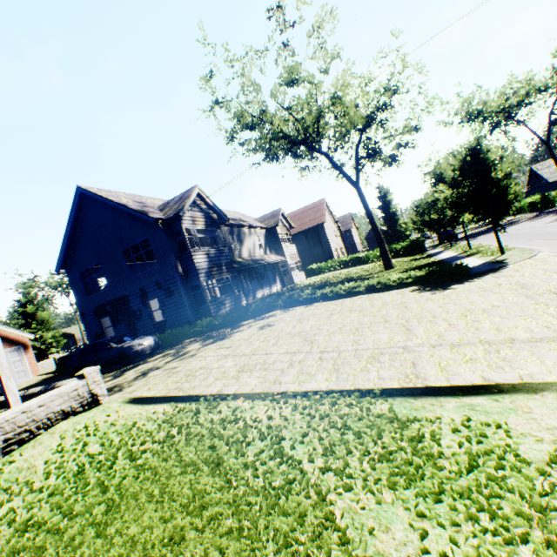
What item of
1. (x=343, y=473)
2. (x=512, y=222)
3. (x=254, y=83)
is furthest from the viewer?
(x=512, y=222)

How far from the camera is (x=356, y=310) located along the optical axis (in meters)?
11.2

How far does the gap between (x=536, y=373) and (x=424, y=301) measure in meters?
6.05

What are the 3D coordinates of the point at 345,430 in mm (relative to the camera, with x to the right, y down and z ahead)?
(991, 2260, 4145)

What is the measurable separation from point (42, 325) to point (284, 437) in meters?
57.5

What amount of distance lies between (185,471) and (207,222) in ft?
56.6

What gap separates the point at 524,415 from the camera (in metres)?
3.55

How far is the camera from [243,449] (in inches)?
166

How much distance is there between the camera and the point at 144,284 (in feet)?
59.7

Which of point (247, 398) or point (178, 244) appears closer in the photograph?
point (247, 398)

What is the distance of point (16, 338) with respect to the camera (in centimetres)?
2398

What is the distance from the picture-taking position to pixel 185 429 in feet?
17.2

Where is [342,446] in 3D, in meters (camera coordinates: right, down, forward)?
(0.88, 2.31, 3.84)

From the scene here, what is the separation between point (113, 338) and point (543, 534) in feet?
53.9

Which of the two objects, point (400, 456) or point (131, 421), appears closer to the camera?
point (400, 456)

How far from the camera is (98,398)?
779 cm

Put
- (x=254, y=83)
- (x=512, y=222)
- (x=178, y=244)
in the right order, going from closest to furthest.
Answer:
(x=254, y=83) < (x=178, y=244) < (x=512, y=222)

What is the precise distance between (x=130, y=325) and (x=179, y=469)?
57.3 feet

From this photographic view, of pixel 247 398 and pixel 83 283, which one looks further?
pixel 83 283

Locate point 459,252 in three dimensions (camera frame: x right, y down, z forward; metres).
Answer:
(13.98, -1.99, 21.56)

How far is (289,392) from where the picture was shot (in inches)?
218

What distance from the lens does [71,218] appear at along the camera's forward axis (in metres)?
19.3

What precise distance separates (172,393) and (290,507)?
184 inches
